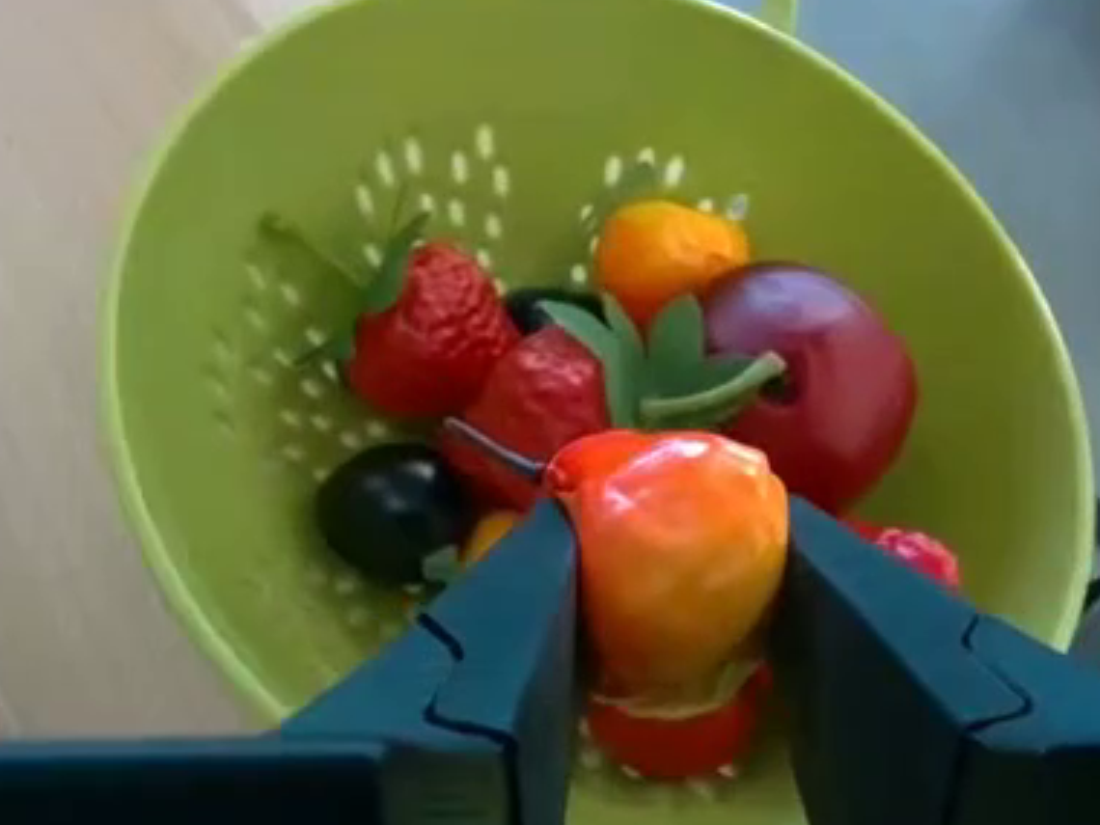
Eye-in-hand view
Seen from the wrist camera, is moving the orange fruit at (673, 247) toward the red strawberry at (435, 337) a move to the right or to the left?
Answer:
left
If the robot picked up the green colander, would it need to carry it left or right to reach the orange fruit at (673, 247)?
Answer:
right
The red strawberry at (435, 337) stays where it is. Does the green colander need to move up or down in the image to get there?
Answer:
down
On screen, must the orange fruit at (673, 247) move down or up to reach the green colander?
Answer:
up
Is the red strawberry at (435, 337) narrow enough to fit between gripper fingers opened all the way to 1cm?
Answer:
no
